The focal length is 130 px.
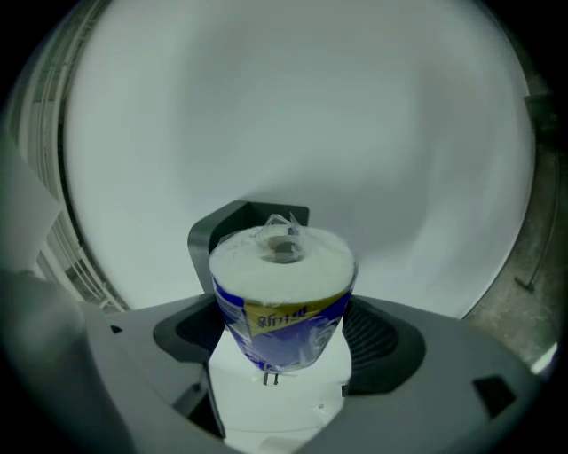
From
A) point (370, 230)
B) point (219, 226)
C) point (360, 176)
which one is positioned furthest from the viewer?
point (370, 230)

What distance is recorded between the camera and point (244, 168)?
149 mm

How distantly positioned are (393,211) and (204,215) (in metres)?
0.264

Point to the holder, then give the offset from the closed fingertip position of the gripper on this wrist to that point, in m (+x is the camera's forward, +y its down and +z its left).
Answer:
[232,226], offset (0.026, -0.054, 0.045)

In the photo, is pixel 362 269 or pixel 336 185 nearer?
pixel 336 185

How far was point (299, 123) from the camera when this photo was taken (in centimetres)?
12.1

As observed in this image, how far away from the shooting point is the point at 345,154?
0.418 ft

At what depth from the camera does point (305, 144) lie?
0.129 metres

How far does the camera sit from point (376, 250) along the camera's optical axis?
0.169 m

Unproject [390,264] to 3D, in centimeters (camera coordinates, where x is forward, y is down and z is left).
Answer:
(17.5, 6.0, -17.2)

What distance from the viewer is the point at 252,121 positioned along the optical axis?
0.125m

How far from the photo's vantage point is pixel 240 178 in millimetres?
155

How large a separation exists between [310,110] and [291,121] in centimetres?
2.3

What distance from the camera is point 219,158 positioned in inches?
5.78

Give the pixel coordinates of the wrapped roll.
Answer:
(282, 297)

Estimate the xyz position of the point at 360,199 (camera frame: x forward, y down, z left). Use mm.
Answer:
(145, -32, -93)

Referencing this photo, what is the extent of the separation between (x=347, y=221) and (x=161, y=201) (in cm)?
30.0

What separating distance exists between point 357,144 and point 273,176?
0.101 metres

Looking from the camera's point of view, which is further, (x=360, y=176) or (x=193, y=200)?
(x=193, y=200)
